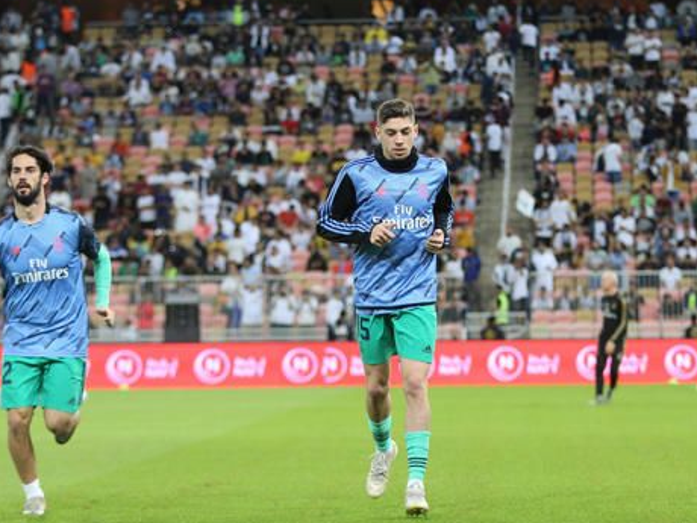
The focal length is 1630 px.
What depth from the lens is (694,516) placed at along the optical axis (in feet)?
34.8

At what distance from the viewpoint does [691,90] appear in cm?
4212

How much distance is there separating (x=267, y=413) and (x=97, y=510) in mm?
13212

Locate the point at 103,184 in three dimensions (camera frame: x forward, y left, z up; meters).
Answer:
(40.94, 6.09, 1.92)

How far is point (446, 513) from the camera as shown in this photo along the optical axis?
36.4 ft

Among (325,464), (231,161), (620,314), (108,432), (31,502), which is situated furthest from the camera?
(231,161)

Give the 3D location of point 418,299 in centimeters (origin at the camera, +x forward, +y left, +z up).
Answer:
(1119, -48, -26)

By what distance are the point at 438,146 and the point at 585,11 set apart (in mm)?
9188

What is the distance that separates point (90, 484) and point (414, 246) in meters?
4.33

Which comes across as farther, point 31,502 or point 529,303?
point 529,303

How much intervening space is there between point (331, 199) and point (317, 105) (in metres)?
32.2

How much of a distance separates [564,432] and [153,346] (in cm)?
1545

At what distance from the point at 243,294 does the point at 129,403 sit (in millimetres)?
5844

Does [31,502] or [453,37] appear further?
[453,37]

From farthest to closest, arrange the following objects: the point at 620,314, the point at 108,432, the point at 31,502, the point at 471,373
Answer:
the point at 471,373
the point at 620,314
the point at 108,432
the point at 31,502

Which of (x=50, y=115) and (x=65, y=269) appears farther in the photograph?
(x=50, y=115)

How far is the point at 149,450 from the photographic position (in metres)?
17.8

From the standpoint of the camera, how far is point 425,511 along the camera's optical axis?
35.7 ft

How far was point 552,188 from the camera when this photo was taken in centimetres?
3892

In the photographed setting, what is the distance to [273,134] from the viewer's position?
42.7 meters

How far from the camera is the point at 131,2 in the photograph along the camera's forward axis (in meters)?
50.5

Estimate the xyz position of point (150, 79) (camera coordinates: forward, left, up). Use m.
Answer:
(45.24, 5.44, 5.01)

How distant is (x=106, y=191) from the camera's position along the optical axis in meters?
40.6
